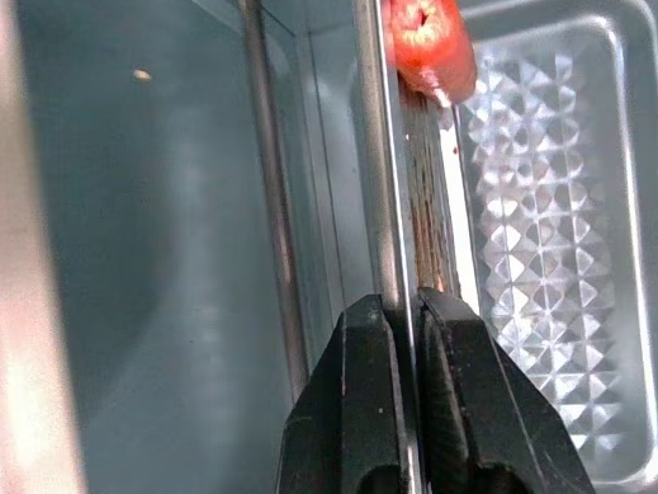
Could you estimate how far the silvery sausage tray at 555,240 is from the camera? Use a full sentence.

The silvery sausage tray at 555,240 is at a depth of 0.246 m.

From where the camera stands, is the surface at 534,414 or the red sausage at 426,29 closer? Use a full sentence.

Of the surface at 534,414 and the red sausage at 426,29, the lower depth value goes to the surface at 534,414.

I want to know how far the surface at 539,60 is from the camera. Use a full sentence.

The depth of the surface at 539,60 is 0.244 m.

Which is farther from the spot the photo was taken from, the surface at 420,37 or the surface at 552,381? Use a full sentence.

Of the surface at 420,37 and the surface at 552,381, the camera is farther from the surface at 552,381.

